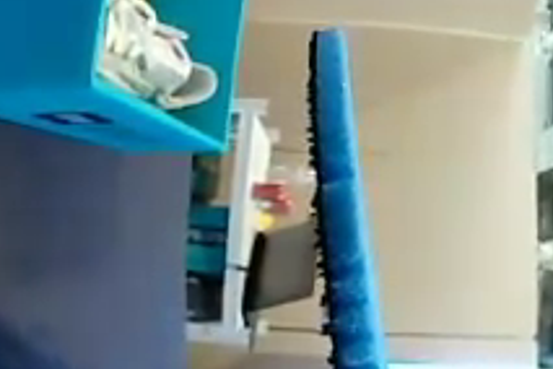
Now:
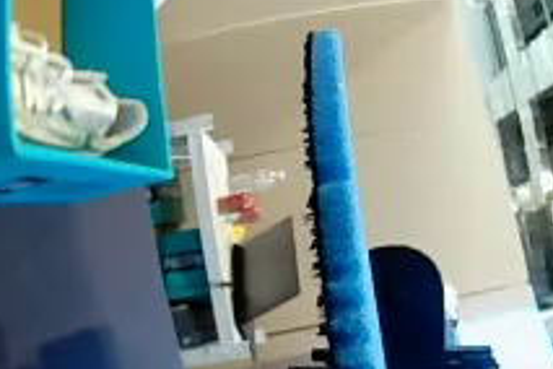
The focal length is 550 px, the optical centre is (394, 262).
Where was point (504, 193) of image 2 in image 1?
[530, 246]
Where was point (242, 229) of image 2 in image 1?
[270, 219]
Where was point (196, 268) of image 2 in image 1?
[216, 246]
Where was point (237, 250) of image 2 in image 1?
[260, 238]
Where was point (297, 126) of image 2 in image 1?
hidden
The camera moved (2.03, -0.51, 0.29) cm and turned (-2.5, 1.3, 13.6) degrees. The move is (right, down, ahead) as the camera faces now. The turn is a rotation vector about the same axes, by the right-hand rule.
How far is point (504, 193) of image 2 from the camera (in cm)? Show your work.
Match in image 1: (530, 246)
Lens distortion: small
Corrected for the turn = (530, 246) rotated by (2.5, -1.3, -13.6) degrees = (507, 192)
Shift in x = 507 - 504 = 3 px, too small to triangulate
Depth ≈ 250.0 cm
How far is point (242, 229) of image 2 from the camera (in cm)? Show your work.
Match in image 1: (270, 219)
Lens distortion: small
Corrected for the turn = (270, 219) rotated by (2.5, -1.3, -13.6) degrees = (247, 227)
Shift in x = 247 - 242 = 5 px, too small to triangulate
Depth ≈ 201.2 cm
